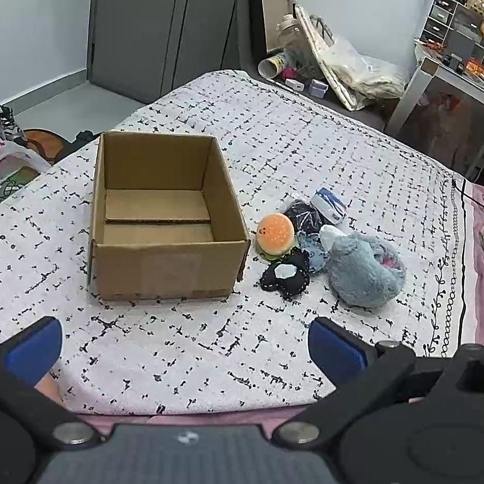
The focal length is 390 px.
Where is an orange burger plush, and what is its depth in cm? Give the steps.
Position in the image: (276, 233)
Edge pixels: (268, 213), (279, 257)
Span in the image = sqrt((279 - 268)^2 + (257 - 213)^2) = 45 px
True span ≈ 6.1 cm
Depth = focal length * true span / span in the image = 390 * 6.1 / 45 = 52.9 cm
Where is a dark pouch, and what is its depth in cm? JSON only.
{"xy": [305, 214], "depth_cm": 52.3}
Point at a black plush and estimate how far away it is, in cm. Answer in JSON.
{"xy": [287, 279], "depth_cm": 43.8}
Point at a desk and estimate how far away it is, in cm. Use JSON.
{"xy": [473, 87], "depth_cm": 67.4}
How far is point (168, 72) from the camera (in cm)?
161.1
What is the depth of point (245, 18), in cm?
97.0
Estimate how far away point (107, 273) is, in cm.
37.3
